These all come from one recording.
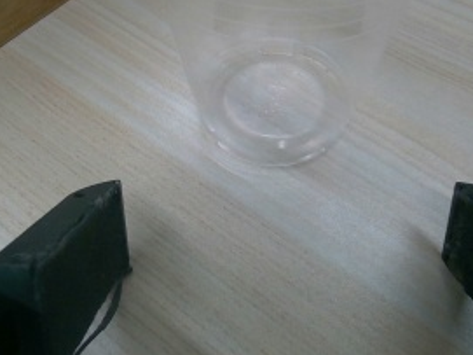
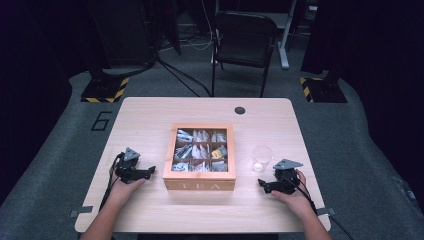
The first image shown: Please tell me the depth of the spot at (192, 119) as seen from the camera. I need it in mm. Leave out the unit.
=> 123
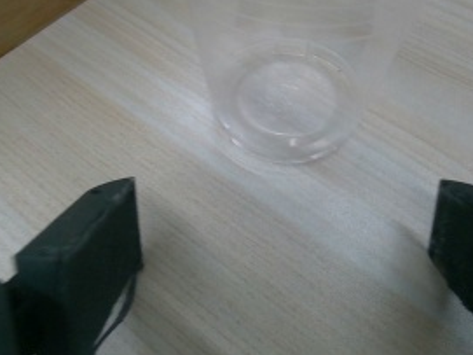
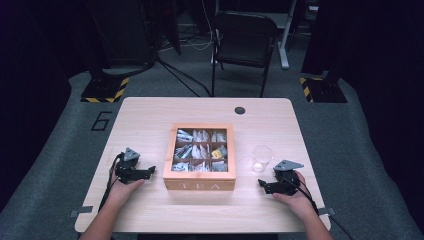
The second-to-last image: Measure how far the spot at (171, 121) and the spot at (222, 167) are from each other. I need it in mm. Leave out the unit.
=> 24
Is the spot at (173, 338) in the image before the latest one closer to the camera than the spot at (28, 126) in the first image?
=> yes
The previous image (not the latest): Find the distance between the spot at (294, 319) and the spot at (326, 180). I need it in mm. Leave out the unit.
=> 41
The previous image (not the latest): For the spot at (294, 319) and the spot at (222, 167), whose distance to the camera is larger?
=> spot at (222, 167)
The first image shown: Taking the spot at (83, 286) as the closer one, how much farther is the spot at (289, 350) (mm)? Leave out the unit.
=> 20
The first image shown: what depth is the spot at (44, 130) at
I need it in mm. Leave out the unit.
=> 124
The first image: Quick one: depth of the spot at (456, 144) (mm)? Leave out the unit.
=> 115
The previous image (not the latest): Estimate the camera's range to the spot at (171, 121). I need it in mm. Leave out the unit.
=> 126
